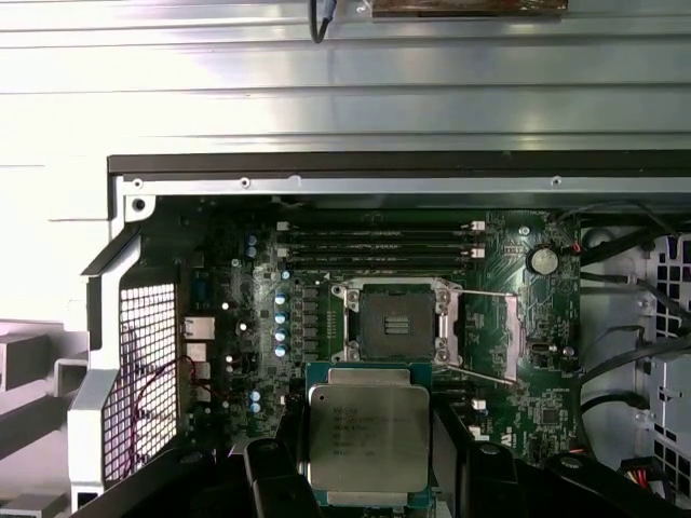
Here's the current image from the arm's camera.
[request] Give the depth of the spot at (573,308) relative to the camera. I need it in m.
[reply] 0.332 meters
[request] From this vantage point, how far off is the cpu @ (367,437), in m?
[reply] 0.151 meters
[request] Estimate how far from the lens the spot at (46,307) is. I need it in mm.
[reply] 374 millimeters
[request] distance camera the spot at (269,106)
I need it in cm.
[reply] 35.7 centimeters
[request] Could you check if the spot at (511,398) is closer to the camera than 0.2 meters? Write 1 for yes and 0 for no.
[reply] 0
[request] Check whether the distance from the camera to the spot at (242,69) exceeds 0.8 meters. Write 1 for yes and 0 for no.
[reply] 0
